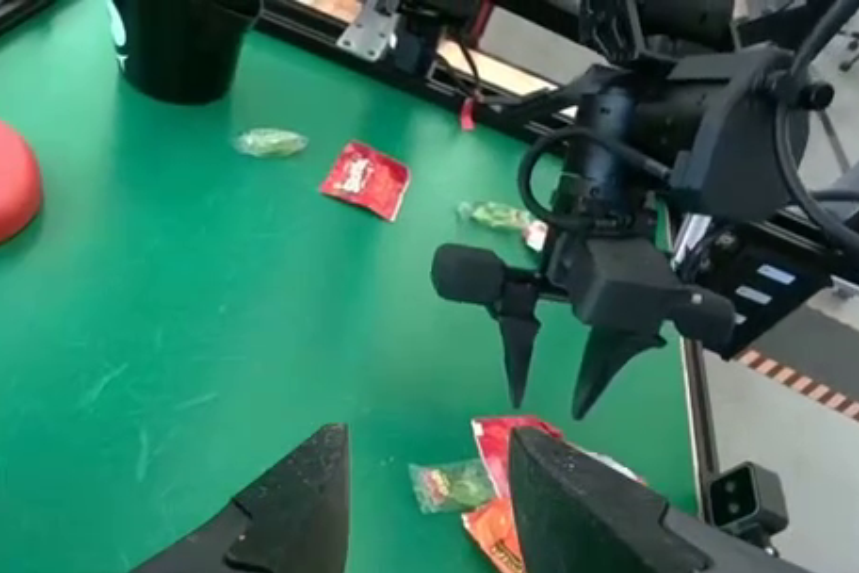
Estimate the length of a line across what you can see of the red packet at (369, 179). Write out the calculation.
Physical size ~ 7.1 cm
Edges: (334, 164), (402, 193)
Apparent size = sqrt((402 - 334)**2 + (193 - 164)**2) = 74 px
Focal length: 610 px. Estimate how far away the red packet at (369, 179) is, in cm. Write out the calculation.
Distance from the camera = focal length * physical size / apparent size = 610 * 7.1 / 74 = 58.5 cm
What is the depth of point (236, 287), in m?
0.473
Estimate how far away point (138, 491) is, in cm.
36.1
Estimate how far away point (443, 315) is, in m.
0.517
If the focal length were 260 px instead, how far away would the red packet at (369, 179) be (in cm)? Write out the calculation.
Distance from the camera = focal length * physical size / apparent size = 260 * 7.1 / 74 = 24.9 cm
